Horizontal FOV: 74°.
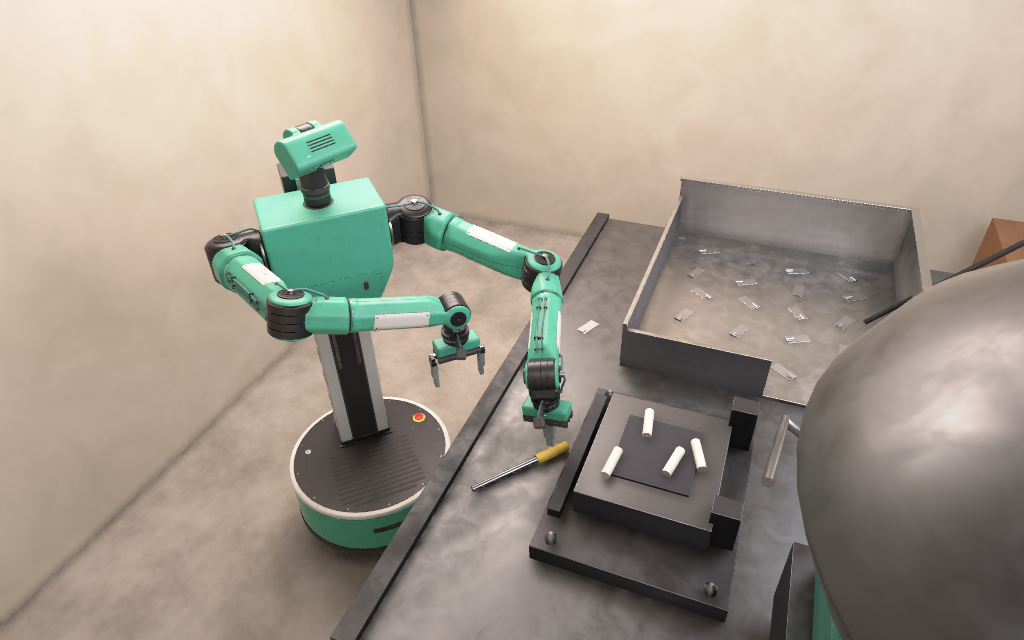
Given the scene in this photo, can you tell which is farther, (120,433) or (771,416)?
(120,433)

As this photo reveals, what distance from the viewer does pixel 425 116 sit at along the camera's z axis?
411.3 centimetres

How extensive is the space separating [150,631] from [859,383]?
2.38m

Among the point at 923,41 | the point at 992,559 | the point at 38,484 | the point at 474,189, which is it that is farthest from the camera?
the point at 474,189

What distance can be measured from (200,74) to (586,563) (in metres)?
2.23

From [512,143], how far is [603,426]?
8.846 ft

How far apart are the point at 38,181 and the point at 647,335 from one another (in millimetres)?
1878

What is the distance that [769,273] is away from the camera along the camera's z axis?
2355 millimetres

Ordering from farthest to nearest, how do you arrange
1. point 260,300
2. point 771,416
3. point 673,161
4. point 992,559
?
point 673,161 > point 771,416 > point 260,300 > point 992,559

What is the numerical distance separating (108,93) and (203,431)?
55.75 inches

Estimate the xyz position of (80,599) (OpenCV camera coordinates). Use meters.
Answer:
(-1.465, 0.949, 2.294)

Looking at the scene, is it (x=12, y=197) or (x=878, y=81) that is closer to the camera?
(x=12, y=197)

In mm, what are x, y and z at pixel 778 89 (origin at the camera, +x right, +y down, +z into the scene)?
(1296, -1121, 3284)

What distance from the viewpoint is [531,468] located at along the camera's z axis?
1693mm

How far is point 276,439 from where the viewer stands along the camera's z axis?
2869mm

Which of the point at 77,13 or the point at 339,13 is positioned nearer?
the point at 77,13

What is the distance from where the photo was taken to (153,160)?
2408 mm

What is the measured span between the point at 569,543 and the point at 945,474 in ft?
3.50

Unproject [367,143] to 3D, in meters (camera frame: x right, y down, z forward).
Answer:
(-0.778, -0.950, 3.637)

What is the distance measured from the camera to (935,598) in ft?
1.46

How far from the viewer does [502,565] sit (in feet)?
4.84

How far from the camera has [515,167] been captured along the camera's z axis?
407.8 centimetres

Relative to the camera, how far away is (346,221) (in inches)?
69.13
